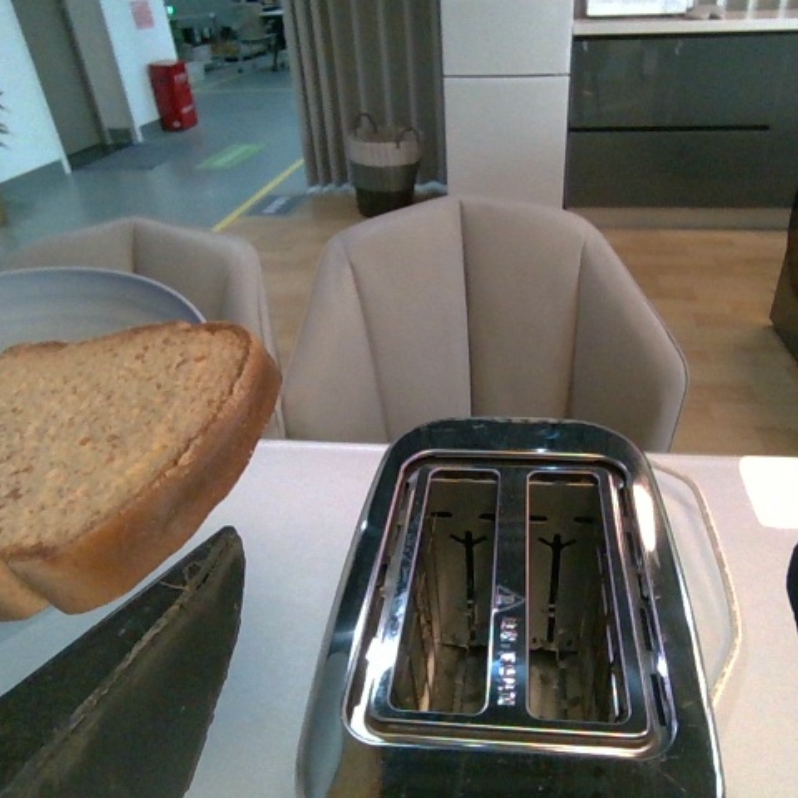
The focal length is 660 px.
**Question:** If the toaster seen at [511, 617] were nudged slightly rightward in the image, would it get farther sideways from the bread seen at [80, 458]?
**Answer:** yes

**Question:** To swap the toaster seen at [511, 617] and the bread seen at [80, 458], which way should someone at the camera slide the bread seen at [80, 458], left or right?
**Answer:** right

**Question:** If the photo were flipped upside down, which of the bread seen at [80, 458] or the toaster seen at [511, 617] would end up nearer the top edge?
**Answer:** the toaster

